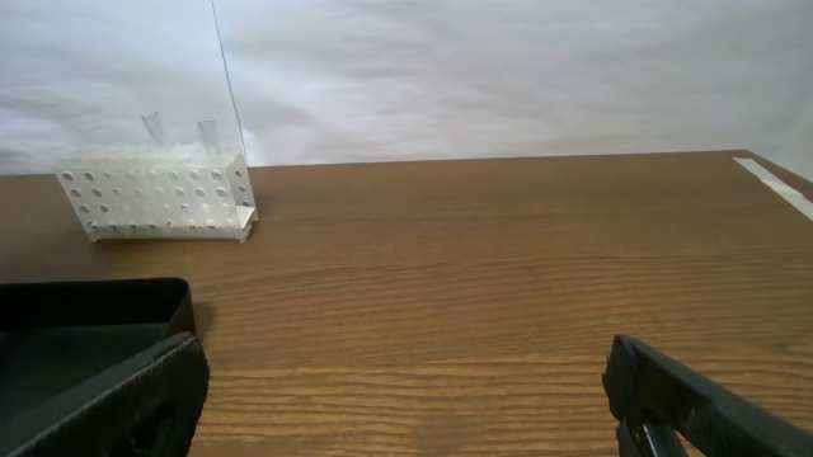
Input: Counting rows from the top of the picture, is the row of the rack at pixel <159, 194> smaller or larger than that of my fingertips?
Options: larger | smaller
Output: smaller
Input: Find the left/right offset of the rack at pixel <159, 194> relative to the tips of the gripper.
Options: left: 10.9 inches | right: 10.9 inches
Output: left: 10.9 inches
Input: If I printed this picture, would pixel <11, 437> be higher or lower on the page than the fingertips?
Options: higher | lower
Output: lower
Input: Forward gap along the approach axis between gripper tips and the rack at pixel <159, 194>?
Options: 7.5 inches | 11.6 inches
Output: 11.6 inches
